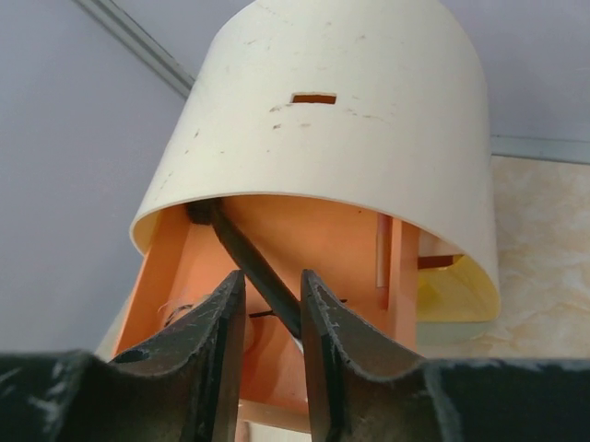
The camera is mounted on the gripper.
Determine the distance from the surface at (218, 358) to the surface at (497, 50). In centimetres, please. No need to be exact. Estimated: 35 centimetres.
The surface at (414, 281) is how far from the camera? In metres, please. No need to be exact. Maybe 0.18 metres.
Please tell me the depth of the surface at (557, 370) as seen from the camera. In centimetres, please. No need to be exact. Its depth is about 3 centimetres.
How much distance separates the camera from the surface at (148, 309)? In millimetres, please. That's 271 millimetres.
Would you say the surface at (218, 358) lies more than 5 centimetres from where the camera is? yes
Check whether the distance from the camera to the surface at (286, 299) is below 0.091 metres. no
